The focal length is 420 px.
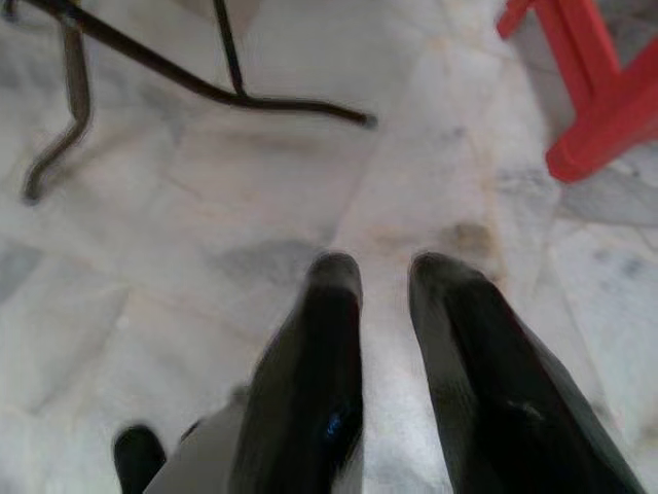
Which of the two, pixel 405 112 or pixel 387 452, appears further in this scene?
pixel 405 112

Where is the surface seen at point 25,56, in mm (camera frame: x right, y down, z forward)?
(-640, -389, 867)

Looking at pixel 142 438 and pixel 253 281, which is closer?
pixel 142 438

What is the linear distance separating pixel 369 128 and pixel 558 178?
33.2cm

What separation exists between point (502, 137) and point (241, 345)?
56.3 cm

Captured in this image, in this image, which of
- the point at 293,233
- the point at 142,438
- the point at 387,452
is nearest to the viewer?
the point at 142,438

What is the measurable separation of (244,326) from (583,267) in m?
0.550

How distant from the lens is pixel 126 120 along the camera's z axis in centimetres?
81.7

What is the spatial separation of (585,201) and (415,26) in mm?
455

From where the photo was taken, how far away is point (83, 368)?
67.2 centimetres

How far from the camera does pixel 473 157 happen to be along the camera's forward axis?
717mm

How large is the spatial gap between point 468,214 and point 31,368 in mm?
761

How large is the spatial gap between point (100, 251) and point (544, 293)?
747 mm

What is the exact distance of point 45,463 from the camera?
0.642 meters

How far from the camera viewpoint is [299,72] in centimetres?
81.5

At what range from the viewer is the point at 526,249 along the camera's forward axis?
677 mm

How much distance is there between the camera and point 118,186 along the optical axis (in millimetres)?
771

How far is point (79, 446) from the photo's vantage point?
64.5 cm

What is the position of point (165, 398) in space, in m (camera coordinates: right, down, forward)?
(-0.261, 0.244, 0.651)

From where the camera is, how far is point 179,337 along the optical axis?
2.200 ft

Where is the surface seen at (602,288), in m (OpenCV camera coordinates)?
(0.428, 0.072, 0.658)

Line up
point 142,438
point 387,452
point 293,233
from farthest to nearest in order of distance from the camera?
point 293,233, point 387,452, point 142,438

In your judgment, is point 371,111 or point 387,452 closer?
point 387,452
